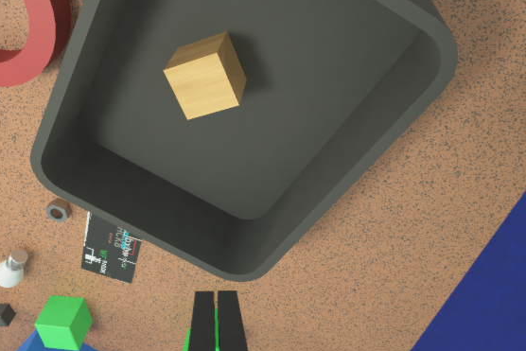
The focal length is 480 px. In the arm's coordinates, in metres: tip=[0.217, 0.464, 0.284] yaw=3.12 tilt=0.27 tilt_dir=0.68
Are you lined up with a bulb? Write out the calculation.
Bulb: pixel (11, 269)
Spot straight below the gripper: (271, 56)
Offset right in the image ≈ -0.239 m
Offset up in the image ≈ -0.236 m
Image right, in the arm's axes = (cos(yaw), sin(yaw)) = (cos(3.12), sin(3.12)) = (-1.000, 0.022)
Image up, in the arm's axes = (-sin(yaw), cos(yaw)) = (-0.022, -1.000)
Move = offset right · image right + offset up · image up = -0.239 · (-1.000, 0.022) + (-0.236) · (-0.022, -1.000) = (0.244, 0.231) m
Target = tip + move = (0.217, 0.464) + (0.244, 0.231) = (0.461, 0.695) m
Length of the move = √(0.244² + 0.231²) = 0.336 m
Lined up (within 0.02 m)? 0.336 ≥ 0.02, so no
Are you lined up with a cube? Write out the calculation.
Cube: pixel (206, 76)
Spot straight below the gripper: (271, 56)
Offset right in the image ≈ -0.037 m
Offset up in the image ≈ -0.001 m
Image right, in the arm's axes = (cos(yaw), sin(yaw)) = (cos(3.12), sin(3.12)) = (-1.000, 0.022)
Image up, in the arm's axes = (-sin(yaw), cos(yaw)) = (-0.022, -1.000)
Move = offset right · image right + offset up · image up = -0.037 · (-1.000, 0.022) + (-0.001) · (-0.022, -1.000) = (0.037, 0.000) m
Target = tip + move = (0.217, 0.464) + (0.037, 0.000) = (0.254, 0.464) m
Length of the move = √(0.037² + 0.000²) = 0.037 m
Lined up (within 0.02 m)? 0.037 ≥ 0.02, so no
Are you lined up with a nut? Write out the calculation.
Nut: pixel (55, 209)
Spot straight below the gripper: (271, 56)
Offset right in the image ≈ -0.188 m
Offset up in the image ≈ -0.167 m
Image right, in the arm's axes = (cos(yaw), sin(yaw)) = (cos(3.12), sin(3.12)) = (-1.000, 0.022)
Image up, in the arm's axes = (-sin(yaw), cos(yaw)) = (-0.022, -1.000)
Move = offset right · image right + offset up · image up = -0.188 · (-1.000, 0.022) + (-0.167) · (-0.022, -1.000) = (0.192, 0.163) m
Target = tip + move = (0.217, 0.464) + (0.192, 0.163) = (0.409, 0.627) m
Length of the move = √(0.192² + 0.163²) = 0.252 m
Lined up (within 0.02 m)? 0.252 ≥ 0.02, so no
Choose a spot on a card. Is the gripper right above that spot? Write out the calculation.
Card: pixel (110, 250)
Spot straight below the gripper: (271, 56)
Offset right in the image ≈ -0.141 m
Offset up in the image ≈ -0.213 m
Image right, in the arm's axes = (cos(yaw), sin(yaw)) = (cos(3.12), sin(3.12)) = (-1.000, 0.022)
Image up, in the arm's axes = (-sin(yaw), cos(yaw)) = (-0.022, -1.000)
Move = offset right · image right + offset up · image up = -0.141 · (-1.000, 0.022) + (-0.213) · (-0.022, -1.000) = (0.146, 0.210) m
Target = tip + move = (0.217, 0.464) + (0.146, 0.210) = (0.363, 0.674) m
Length of the move = √(0.146² + 0.210²) = 0.256 m
Lined up (within 0.02 m)? 0.256 ≥ 0.02, so no
